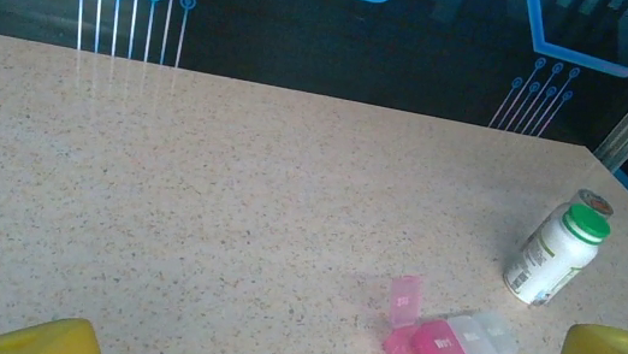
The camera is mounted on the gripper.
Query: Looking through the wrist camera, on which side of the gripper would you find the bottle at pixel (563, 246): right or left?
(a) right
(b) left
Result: a
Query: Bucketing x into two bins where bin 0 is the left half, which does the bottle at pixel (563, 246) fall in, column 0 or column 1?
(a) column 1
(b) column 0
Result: a
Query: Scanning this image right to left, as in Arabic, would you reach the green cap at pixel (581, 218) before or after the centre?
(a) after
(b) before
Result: b
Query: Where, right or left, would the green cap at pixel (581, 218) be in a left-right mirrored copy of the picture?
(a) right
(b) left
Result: b
